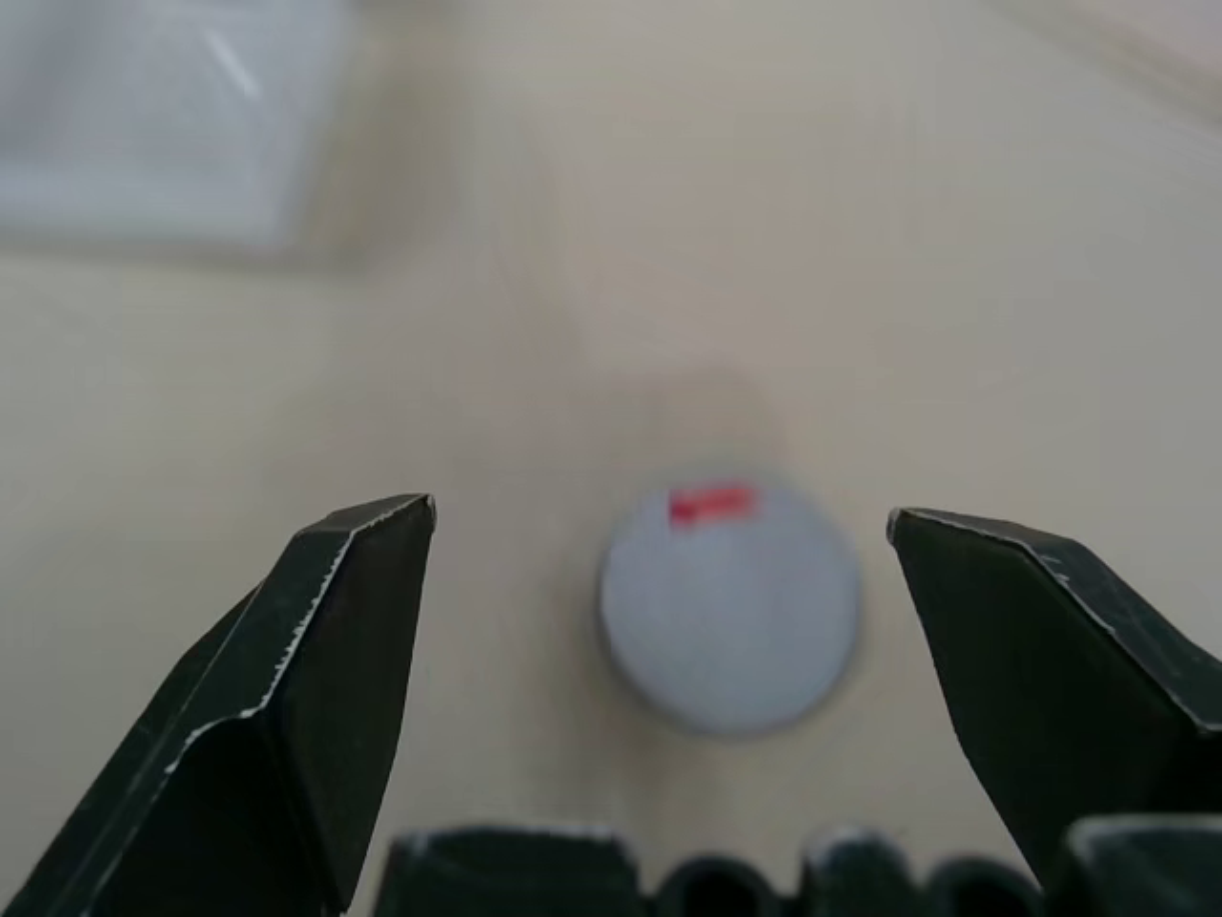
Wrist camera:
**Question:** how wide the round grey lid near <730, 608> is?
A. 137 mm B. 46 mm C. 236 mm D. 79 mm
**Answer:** B. 46 mm

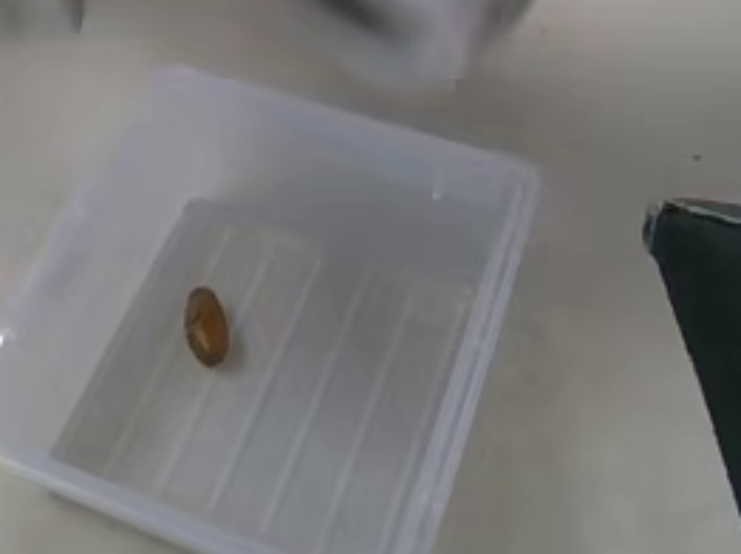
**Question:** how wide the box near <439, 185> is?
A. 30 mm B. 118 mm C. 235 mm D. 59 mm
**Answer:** B. 118 mm

